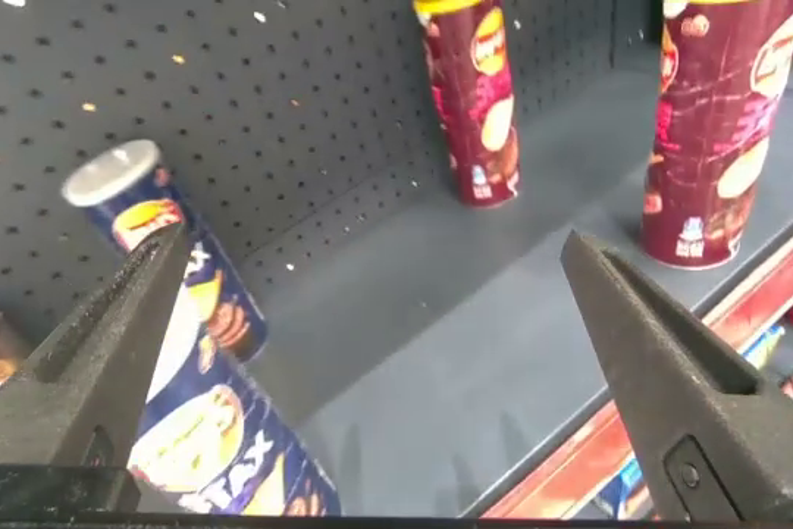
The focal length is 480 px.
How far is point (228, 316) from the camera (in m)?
0.401
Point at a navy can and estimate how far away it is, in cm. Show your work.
Location: (218, 454)
Edges: (151, 484), (266, 397)
Apparent span = √((266 - 151)² + (484 - 397)²) = 144 px
True span ≈ 6.6 cm
Depth = focal length · true span / apparent span = 480 · 6.6 / 144 = 22.0 cm
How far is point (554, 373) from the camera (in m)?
0.353
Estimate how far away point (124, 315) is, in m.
0.089
